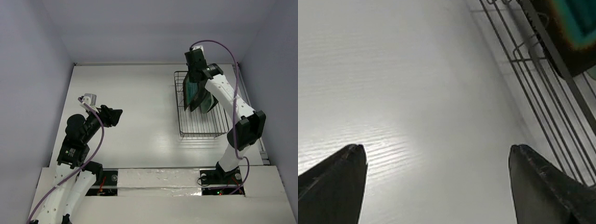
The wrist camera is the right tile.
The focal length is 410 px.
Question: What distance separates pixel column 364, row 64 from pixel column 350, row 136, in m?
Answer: That's roughly 0.093m.

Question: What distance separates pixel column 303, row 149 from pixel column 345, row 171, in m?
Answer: That's roughly 0.288m.

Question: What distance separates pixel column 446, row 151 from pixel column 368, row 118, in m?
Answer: That's roughly 0.095m.

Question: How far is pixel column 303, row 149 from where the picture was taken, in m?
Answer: Depth: 0.392m.

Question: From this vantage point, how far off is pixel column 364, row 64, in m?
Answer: About 0.468m.

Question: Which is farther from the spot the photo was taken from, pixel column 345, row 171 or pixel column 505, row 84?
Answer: Pixel column 505, row 84 is the farther one.

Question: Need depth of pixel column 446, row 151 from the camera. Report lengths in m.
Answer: It's about 0.462m away.

